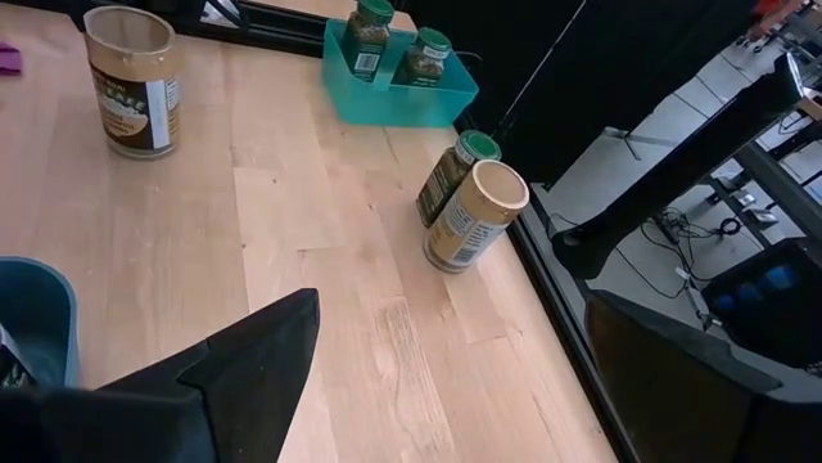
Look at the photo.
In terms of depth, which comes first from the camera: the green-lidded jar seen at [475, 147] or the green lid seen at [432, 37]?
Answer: The green-lidded jar
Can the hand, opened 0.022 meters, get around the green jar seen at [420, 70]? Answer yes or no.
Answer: No
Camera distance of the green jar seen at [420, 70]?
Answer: 0.506 meters
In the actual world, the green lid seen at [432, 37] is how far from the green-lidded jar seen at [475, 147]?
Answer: 0.181 meters
